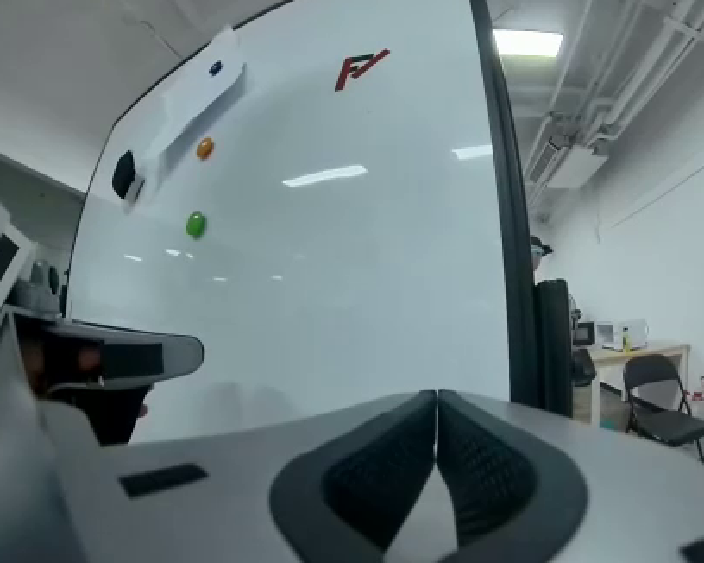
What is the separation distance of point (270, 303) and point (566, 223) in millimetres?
4959

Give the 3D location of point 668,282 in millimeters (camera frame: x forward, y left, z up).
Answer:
(1276, -2872, -79)

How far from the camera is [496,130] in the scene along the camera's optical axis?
0.565 feet

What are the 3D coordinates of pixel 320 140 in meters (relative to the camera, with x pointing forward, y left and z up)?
(0.251, 0.038, 0.140)

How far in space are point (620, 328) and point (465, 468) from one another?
255.3 cm

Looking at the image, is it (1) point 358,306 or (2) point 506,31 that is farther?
(2) point 506,31

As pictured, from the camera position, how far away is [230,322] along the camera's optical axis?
0.878 ft

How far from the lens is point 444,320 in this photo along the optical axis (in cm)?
17.4

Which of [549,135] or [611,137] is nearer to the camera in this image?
[611,137]

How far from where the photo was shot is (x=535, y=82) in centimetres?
179.2

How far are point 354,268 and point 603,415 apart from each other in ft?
10.146

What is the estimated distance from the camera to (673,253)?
3.905 feet

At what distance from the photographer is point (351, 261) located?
0.702 ft

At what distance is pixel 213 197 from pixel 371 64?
9.57 inches

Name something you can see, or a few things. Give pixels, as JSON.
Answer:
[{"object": "folding chair", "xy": [665, 399]}]

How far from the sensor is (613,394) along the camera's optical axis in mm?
1993

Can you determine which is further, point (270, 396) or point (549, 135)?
point (549, 135)

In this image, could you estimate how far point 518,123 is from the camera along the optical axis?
2.444m
